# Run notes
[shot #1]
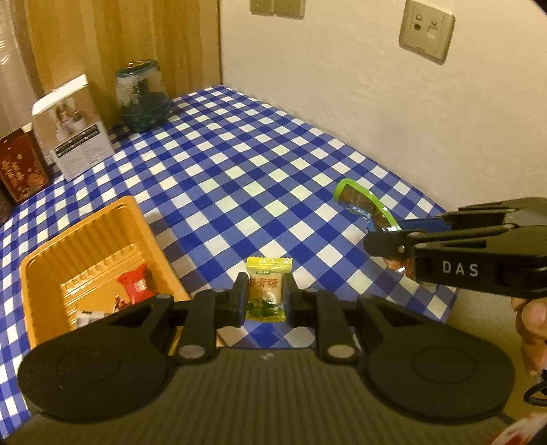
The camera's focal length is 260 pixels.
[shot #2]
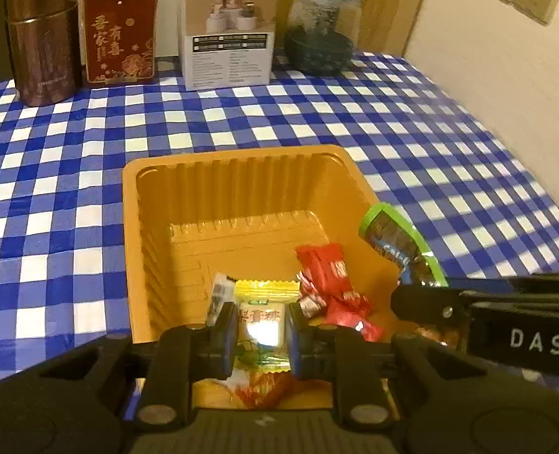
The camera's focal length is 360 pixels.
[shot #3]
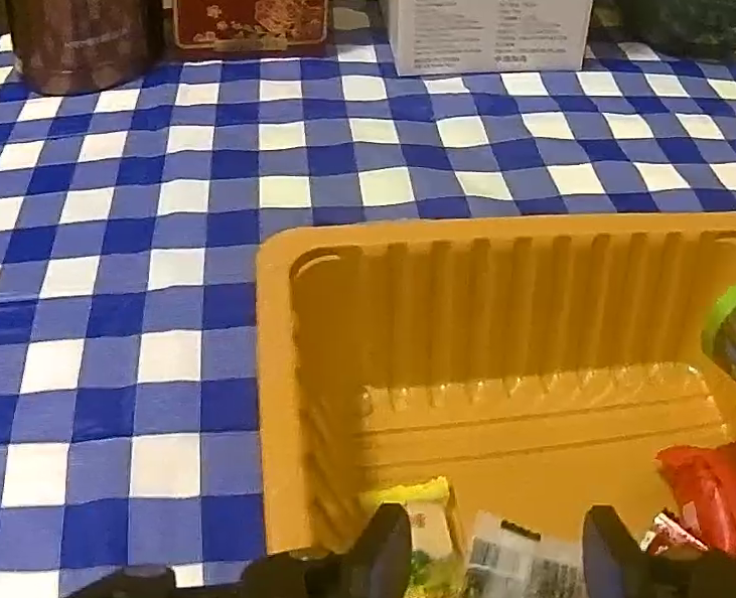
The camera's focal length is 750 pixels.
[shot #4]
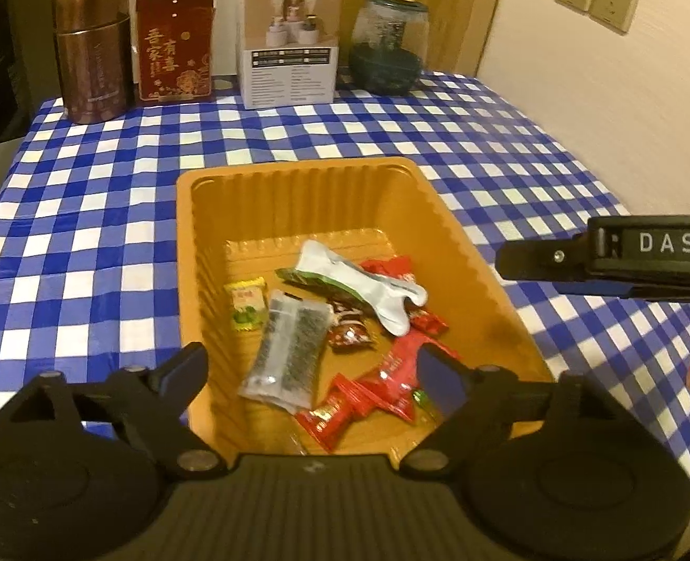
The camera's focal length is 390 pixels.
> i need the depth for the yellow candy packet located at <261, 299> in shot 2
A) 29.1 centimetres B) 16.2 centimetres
B) 16.2 centimetres
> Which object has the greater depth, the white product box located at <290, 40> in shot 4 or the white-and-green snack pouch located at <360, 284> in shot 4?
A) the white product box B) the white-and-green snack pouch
A) the white product box
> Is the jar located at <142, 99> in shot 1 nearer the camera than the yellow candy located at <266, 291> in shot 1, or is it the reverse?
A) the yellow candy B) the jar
A) the yellow candy
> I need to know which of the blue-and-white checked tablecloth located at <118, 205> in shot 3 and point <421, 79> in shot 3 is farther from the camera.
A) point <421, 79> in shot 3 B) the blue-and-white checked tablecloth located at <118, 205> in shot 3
A) point <421, 79> in shot 3
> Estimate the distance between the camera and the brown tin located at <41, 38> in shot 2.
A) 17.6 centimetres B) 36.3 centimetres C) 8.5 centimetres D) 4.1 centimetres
B) 36.3 centimetres
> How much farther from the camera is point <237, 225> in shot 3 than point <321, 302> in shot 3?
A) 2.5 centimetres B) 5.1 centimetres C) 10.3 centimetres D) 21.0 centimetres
C) 10.3 centimetres
